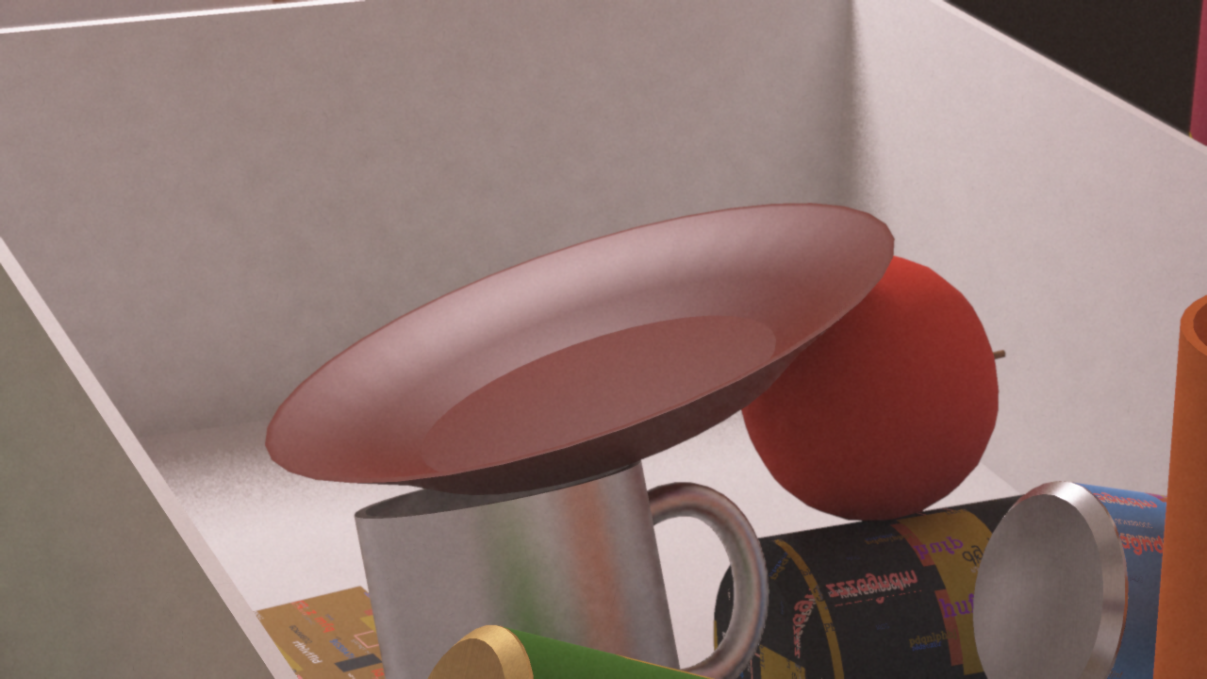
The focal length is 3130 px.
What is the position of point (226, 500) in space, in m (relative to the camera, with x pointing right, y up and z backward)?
(-0.140, -0.060, -1.163)

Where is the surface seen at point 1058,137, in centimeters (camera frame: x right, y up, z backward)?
(16.3, 7.3, -112.5)

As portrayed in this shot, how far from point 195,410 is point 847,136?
0.945 feet

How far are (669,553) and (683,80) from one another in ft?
0.71

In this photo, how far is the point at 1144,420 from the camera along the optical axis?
109.5cm

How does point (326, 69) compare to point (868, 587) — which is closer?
point (868, 587)

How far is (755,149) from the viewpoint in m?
1.27

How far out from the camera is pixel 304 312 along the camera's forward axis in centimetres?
122.2

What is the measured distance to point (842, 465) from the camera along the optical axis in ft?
3.08

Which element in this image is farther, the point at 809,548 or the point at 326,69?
the point at 326,69

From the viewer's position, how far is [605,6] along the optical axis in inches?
48.21

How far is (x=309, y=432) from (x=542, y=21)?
0.34 meters

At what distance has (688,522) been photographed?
115.4 centimetres

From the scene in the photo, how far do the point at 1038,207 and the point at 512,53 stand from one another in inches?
8.52

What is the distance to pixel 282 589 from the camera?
43.15 inches

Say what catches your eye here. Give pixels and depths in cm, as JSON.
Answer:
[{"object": "plate", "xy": [583, 353], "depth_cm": 95.9}]

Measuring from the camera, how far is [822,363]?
0.94 meters

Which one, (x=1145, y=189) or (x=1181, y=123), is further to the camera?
(x=1181, y=123)
